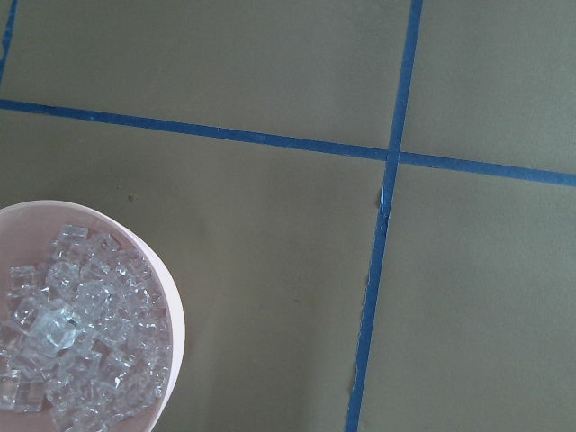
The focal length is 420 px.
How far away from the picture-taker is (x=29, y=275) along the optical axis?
1.165ft

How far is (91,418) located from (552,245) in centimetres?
40.4

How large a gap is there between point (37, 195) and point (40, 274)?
9.3 centimetres

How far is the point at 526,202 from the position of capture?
35.3 centimetres

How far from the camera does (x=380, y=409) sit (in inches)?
13.76

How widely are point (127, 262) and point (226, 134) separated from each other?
14.4 centimetres

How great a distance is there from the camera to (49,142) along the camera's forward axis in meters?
0.410

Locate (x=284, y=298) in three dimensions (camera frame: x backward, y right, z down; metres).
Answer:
(-0.368, -0.004, 0.074)

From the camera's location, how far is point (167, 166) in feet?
1.291

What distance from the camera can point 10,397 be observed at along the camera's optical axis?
34.0cm

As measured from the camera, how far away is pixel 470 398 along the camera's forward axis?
34.3 centimetres

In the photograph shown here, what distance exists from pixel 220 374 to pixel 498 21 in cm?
40.1

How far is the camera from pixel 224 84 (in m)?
0.395

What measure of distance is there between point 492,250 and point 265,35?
0.284m

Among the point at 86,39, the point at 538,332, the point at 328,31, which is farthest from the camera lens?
the point at 86,39

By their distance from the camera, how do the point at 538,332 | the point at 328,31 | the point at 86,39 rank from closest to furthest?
the point at 538,332 → the point at 328,31 → the point at 86,39

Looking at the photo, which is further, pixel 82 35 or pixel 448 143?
pixel 82 35

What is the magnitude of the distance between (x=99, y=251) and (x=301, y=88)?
22.9 cm

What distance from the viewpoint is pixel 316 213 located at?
1.222ft

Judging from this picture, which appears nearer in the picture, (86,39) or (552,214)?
(552,214)

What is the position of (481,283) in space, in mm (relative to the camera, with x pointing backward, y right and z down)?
(-351, 162, 58)

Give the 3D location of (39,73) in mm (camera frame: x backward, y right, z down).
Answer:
(-420, -253, -143)
